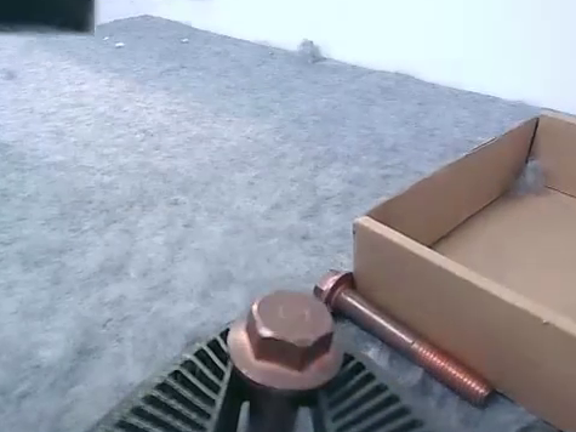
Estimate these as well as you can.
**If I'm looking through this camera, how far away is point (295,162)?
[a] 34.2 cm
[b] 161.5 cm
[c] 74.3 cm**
a

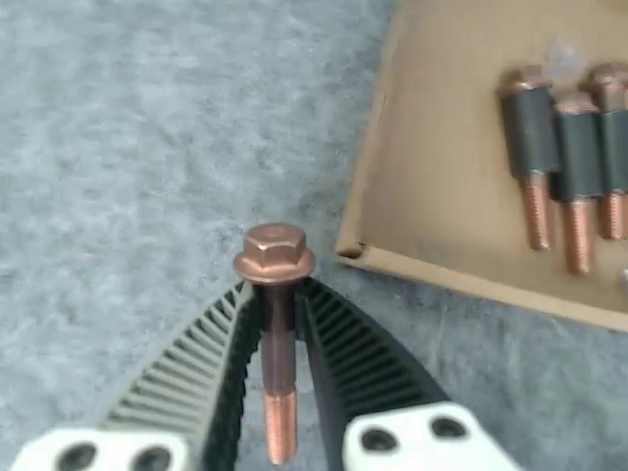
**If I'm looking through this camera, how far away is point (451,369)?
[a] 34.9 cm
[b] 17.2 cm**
b

